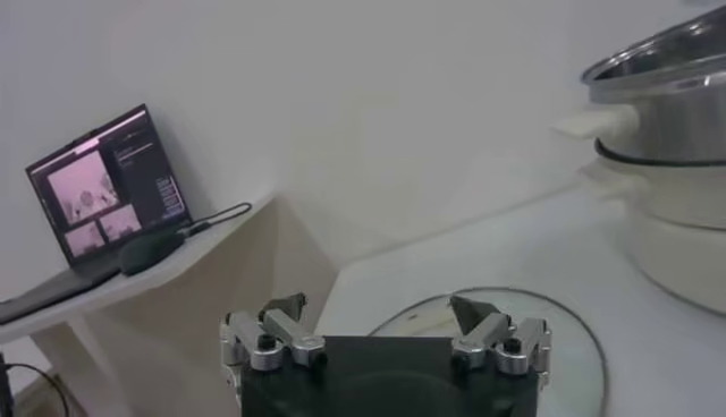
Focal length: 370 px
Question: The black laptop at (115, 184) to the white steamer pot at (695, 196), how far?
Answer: 0.915 m.

